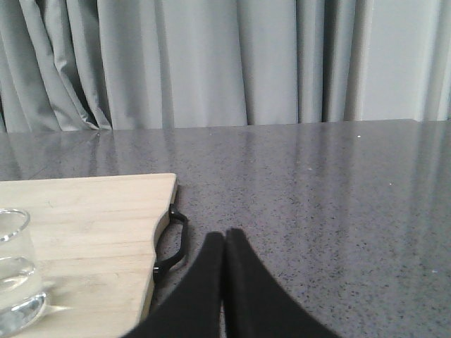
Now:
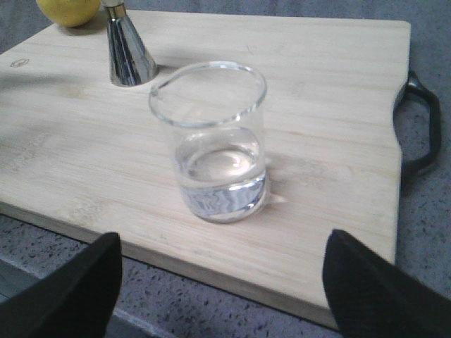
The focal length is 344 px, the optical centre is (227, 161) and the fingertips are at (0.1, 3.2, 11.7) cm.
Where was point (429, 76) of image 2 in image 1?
[189, 206]
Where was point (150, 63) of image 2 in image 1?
out of view
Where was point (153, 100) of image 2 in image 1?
out of view
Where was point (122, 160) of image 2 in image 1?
out of view
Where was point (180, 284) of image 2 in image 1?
out of view
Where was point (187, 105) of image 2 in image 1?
out of view
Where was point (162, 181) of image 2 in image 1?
out of view
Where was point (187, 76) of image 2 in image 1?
out of view
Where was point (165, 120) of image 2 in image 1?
out of view
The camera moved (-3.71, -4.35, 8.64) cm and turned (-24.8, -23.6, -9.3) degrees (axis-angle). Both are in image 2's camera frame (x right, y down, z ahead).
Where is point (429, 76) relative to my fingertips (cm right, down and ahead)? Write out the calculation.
Match in image 1: (189, 206)
Lens distortion: small
Without the rotation = (189, 206) rotated by (24.8, 23.6, 9.3) degrees = (343, 56)
Parallax in x = 343 - 429 = -86 px
Pixels from centre = 343 - 227 = 116 px
Depth = (focal length * move right - pixels from centre * move ahead) / parallax = (344 * (-3.71) - 116 * 8.64) / (-86) = (-1276.24 - 1002.24) / (-86) = -2278.48 / (-86) = 26.5 cm
Right of the camera ~ 15.3 cm
Down from the camera ~ -6.5 cm
Offset = (right, down, depth) - fingertips = (15.3, -6.5, 26.5) - (0.1, 3.2, 11.7) = (15.2, -9.7, 14.8) cm
Is that point where the fingertips would close? no
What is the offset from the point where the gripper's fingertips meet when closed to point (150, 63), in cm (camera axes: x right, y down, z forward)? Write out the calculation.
Match in image 1: out of view, so can't triangulate
Depth by eye ~ 27.9 cm
Right of the camera = (x - centre x) * depth / focal length = (150 - 227) * 27.9 / 344 = -6.2 cm
Down from the camera = (y - centre y) * depth / focal length = (63 - 161) * 27.9 / 344 = -7.9 cm
Offset = (right, down, depth) - fingertips = (-6.2, -7.9, 27.9) - (0.1, 3.2, 11.7) = (-6.3, -11.1, 16.2) cm
Is that point where the fingertips would close? no
